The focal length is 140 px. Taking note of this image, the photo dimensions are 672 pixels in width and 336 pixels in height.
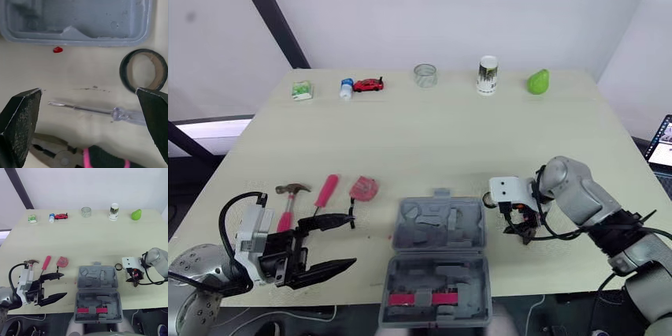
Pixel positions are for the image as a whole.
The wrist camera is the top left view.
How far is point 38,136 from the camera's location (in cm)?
12.9

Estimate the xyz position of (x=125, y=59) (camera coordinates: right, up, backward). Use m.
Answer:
(0.038, 0.022, -0.130)

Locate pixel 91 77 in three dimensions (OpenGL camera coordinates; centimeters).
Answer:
(0.7, 0.7, -13.4)

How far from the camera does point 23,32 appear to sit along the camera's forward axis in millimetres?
110

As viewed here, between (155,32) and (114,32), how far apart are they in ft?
0.13

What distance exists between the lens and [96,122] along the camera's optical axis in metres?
0.14

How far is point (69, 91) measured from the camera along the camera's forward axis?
0.13 metres

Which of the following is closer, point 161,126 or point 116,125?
point 161,126

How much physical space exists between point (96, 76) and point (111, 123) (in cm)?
5.0

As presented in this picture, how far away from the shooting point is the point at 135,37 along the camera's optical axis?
12.7 centimetres

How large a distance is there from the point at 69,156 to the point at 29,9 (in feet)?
0.45

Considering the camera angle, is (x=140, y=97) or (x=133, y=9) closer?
(x=140, y=97)

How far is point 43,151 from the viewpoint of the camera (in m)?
0.12

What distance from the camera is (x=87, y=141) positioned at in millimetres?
141

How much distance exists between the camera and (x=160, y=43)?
0.433 ft

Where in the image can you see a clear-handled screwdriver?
(104, 111)

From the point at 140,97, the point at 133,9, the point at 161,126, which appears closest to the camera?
the point at 161,126

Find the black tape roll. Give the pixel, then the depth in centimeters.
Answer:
(143, 70), 13.4 centimeters

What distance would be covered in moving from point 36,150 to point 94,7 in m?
0.14
